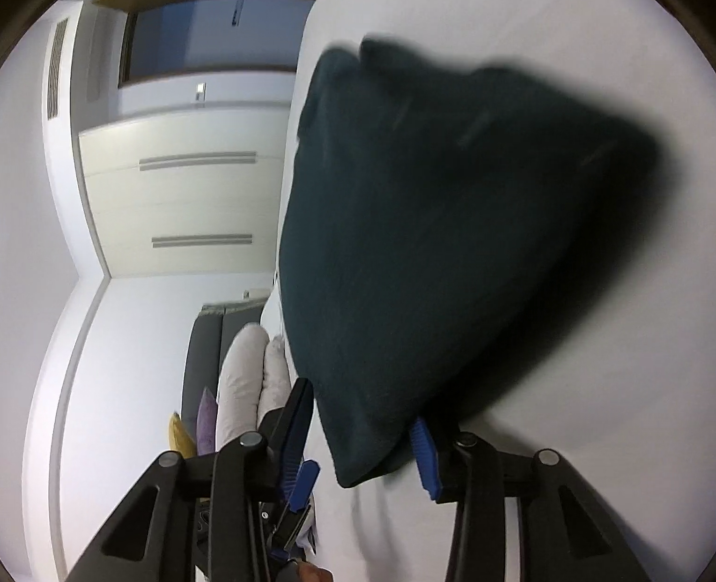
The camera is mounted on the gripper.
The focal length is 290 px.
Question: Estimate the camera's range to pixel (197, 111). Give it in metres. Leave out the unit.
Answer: 1.540

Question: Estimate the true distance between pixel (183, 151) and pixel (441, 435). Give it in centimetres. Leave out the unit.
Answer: 238.6

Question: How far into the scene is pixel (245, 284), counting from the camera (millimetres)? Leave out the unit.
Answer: 2488

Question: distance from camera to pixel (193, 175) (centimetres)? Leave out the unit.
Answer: 186.4

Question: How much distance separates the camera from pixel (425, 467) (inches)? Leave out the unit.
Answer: 2.9

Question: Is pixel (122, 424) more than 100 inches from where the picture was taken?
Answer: no

